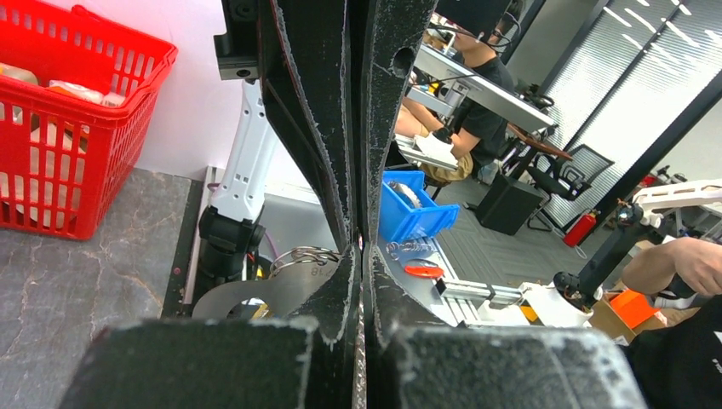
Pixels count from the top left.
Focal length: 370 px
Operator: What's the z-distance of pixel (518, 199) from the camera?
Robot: 3.196 metres
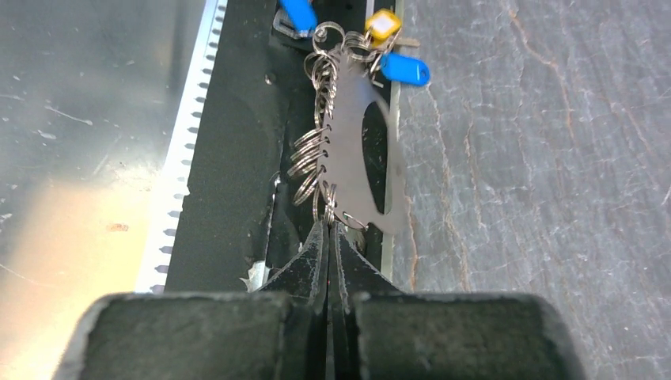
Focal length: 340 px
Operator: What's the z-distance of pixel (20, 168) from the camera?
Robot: 0.184 metres
